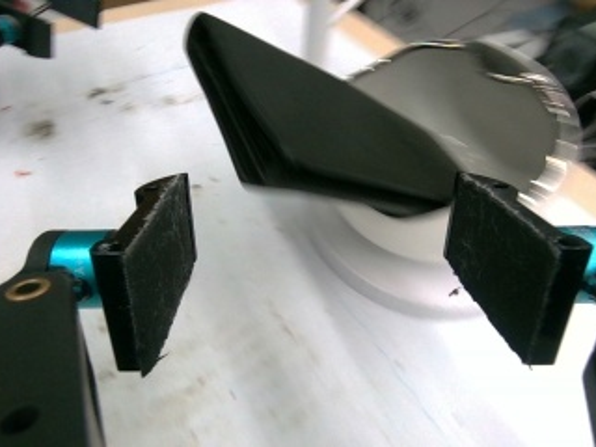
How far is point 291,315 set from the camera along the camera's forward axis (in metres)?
0.242

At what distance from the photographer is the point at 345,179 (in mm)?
111

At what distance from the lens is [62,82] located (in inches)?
15.32

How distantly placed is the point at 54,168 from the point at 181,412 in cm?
22.1

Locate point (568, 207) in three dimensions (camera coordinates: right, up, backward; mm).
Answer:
(207, 12, -312)

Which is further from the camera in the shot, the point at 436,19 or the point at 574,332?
the point at 436,19

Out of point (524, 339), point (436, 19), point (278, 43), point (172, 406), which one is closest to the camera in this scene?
point (524, 339)

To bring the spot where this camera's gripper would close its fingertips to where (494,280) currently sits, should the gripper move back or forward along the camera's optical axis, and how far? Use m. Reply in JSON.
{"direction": "back", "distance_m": 0.022}

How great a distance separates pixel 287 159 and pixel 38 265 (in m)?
0.057

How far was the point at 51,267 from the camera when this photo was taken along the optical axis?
7.6 centimetres

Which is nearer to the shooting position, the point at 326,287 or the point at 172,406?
the point at 172,406

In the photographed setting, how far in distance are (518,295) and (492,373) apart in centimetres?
17.1

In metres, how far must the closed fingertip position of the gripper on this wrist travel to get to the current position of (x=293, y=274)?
0.151

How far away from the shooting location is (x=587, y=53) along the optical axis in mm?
1213

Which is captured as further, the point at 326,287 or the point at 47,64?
the point at 47,64

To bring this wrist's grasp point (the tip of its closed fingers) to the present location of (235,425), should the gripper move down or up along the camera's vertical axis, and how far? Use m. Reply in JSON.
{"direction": "down", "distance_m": 0.095}

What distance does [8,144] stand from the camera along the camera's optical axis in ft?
1.076

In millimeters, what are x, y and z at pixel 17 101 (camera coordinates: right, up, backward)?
(-261, 114, -367)

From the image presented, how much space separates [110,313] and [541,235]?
0.081 m

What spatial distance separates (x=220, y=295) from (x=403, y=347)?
4.41 inches

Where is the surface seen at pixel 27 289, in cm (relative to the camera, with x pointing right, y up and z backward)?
(-4.7, -1.1, -6.8)

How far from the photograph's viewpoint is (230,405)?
0.208 meters

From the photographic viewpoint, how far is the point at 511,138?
0.766ft

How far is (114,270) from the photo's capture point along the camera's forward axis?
71 mm

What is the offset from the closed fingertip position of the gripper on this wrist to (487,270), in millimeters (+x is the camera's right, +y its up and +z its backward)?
(37, -5, 19)

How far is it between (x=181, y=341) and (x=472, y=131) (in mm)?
222

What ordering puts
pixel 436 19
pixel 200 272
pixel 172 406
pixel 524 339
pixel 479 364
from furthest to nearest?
pixel 436 19
pixel 200 272
pixel 479 364
pixel 172 406
pixel 524 339
